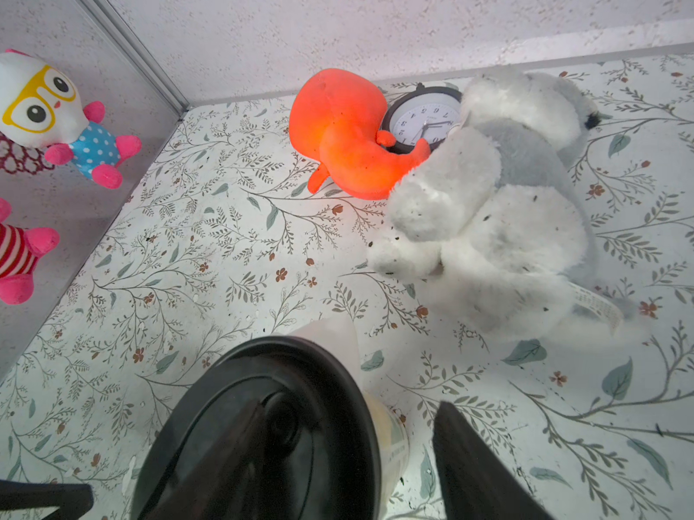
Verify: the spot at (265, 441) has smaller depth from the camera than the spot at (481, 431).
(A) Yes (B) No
(A)

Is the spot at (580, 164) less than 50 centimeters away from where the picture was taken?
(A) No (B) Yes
(B)

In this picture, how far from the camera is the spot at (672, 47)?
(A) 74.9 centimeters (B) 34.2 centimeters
(B)

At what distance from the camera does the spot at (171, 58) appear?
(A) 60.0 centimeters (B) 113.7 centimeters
(A)

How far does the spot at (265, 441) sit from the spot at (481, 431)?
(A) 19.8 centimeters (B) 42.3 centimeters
(A)

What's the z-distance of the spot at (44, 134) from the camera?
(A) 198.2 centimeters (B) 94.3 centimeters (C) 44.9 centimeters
(C)

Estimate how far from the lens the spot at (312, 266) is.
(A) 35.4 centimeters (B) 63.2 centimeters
(A)

